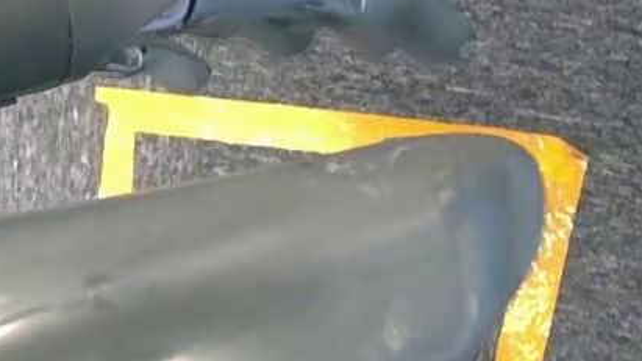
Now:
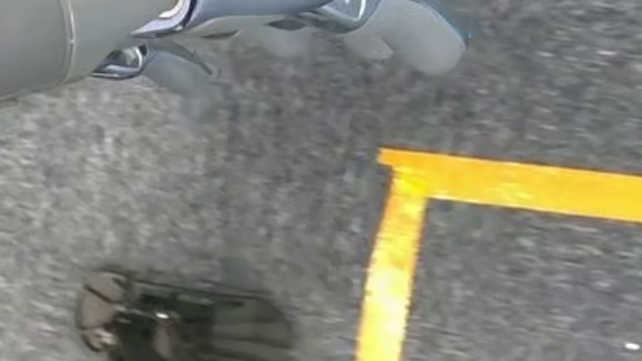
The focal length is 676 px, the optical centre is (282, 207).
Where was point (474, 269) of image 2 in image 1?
[637, 257]
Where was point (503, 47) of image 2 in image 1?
out of view
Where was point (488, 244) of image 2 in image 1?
out of view
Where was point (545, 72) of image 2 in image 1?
out of view
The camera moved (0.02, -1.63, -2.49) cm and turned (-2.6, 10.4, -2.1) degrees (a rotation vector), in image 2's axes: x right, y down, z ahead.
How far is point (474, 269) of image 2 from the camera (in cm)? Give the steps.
Same point in image 1: (637, 257)
Lens distortion: small
With the camera's turn undone = (637, 257) rotated by (2.6, -10.4, 2.1) degrees = (491, 234)
Parallax in y = 234 − 269 = -35 px
Pixels from centre = 234 − 207 = 27 px
Depth = (focal length × move down − pixels from centre × move ahead) / parallax = (676 × (-1.63) − 27 × (-2.49)) / (-35) = (-1101.88 − (-67.23)) / (-35) = -1034.65 / (-35) = 29.6 cm
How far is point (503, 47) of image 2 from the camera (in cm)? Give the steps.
Same point in image 1: out of view, so can't triangulate
Estimated depth ≈ 26.3 cm
